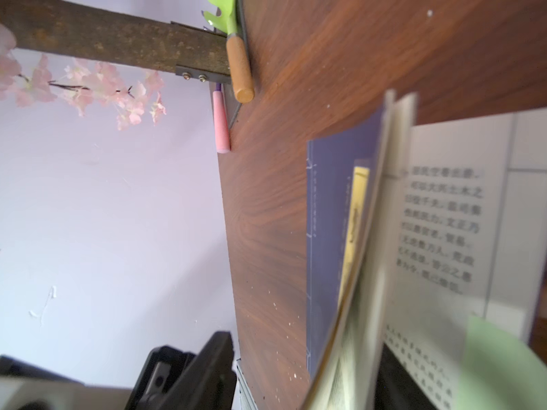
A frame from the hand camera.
From where this photo was taken, how far away is pixel (416, 362)? Answer in mm.
102
how far between pixel (242, 358) and the green sticky note at (517, 365)
Answer in mm.
528
When you look at this photo, can you tell me which of the two, pixel (315, 296) or pixel (451, 110), is positioned farther away from the camera that took it?
pixel (315, 296)
Please tell me whether pixel (94, 276) or the green sticky note at (517, 365) is farther from the camera.
pixel (94, 276)
